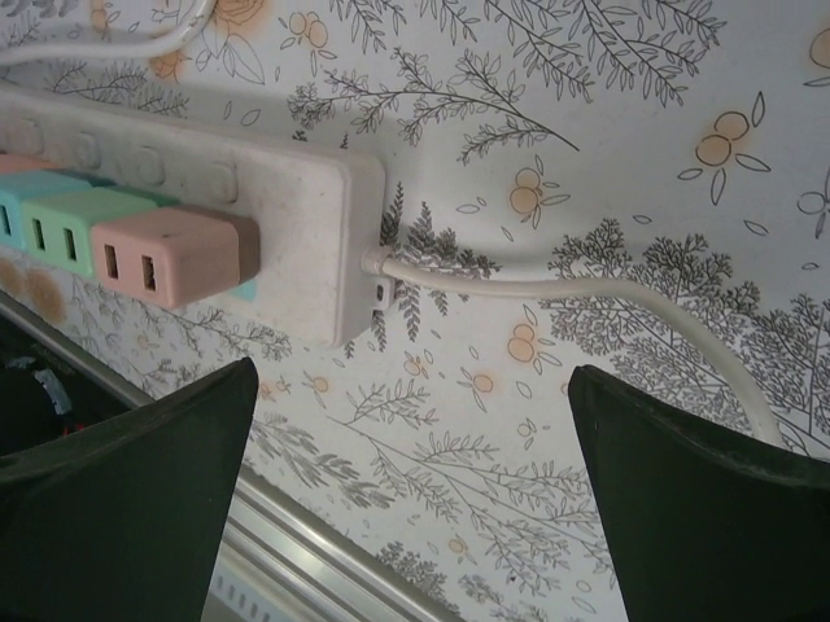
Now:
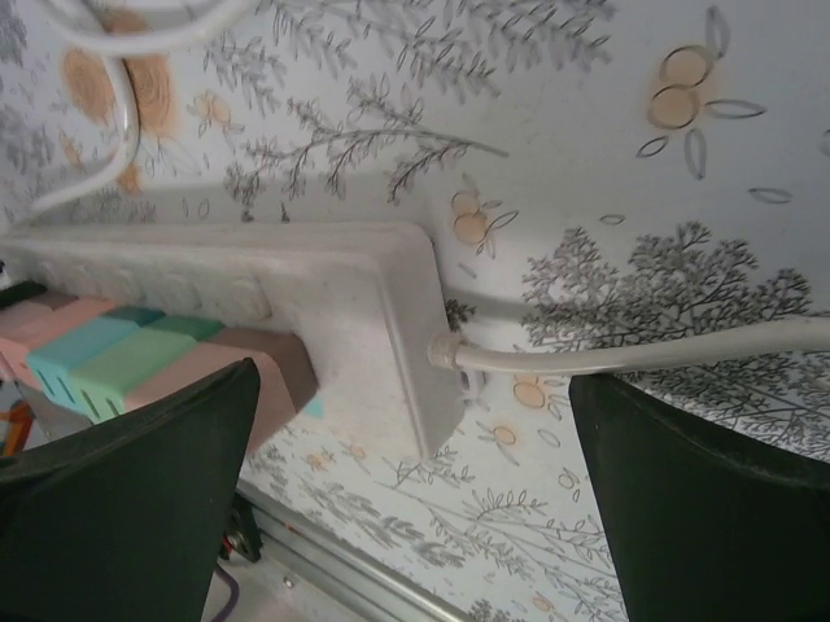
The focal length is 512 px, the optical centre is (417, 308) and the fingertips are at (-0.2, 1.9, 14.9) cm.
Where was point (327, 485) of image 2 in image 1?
[268, 416]
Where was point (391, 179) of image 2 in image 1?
[468, 142]
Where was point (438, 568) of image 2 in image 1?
[362, 508]
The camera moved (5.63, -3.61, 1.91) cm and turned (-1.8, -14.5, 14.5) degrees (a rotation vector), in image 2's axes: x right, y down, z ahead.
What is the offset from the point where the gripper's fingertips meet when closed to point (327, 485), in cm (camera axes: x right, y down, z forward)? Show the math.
In image 1: (268, 416)
Lens distortion: small
Corrected for the turn = (268, 416) rotated by (1.8, 14.5, -14.5) degrees = (429, 413)
Shift in x = 429 − 327 = 102 px
Pixels from centre = 429 − 417 = 12 px
Depth = (focal length × move right − pixels from centre × move ahead) ÷ shift = (512 × 5.63 − 12 × 1.91) ÷ 102 = (2882.56 − 22.92) ÷ 102 = 2859.64 ÷ 102 = 28.0 cm
Right of the camera = (x − centre x) × depth ÷ focal length = (327 − 417) × 28.0 ÷ 512 = -4.9 cm
Down from the camera = (y − centre y) × depth ÷ focal length = (485 − 308) × 28.0 ÷ 512 = 9.7 cm
From the fingertips = (right, down, depth) − fingertips = (-4.9, 9.7, 28.0) − (-0.2, 1.9, 14.9) = (-4.7, 7.8, 13.1) cm
Would the fingertips close on that exact spot? no
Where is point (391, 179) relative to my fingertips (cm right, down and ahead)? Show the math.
In image 1: (468, 142)
Lens distortion: small
Corrected for the turn = (468, 142) rotated by (1.8, 14.5, -14.5) degrees = (556, 91)
Shift in x = 556 − 391 = 165 px
Pixels from centre = 556 − 417 = 139 px
Depth = (focal length × move right − pixels from centre × move ahead) ÷ shift = (512 × 5.63 − 139 × 1.91) ÷ 165 = (2882.56 − 265.49) ÷ 165 = 2617.07 ÷ 165 = 15.9 cm
Right of the camera = (x − centre x) × depth ÷ focal length = (391 − 417) × 15.9 ÷ 512 = -0.8 cm
Down from the camera = (y − centre y) × depth ÷ focal length = (179 − 308) × 15.9 ÷ 512 = -4.0 cm
From the fingertips = (right, down, depth) − fingertips = (-0.8, -4.0, 15.9) − (-0.2, 1.9, 14.9) = (-0.6, -5.9, 1.0) cm
Would the fingertips close on that exact spot? no
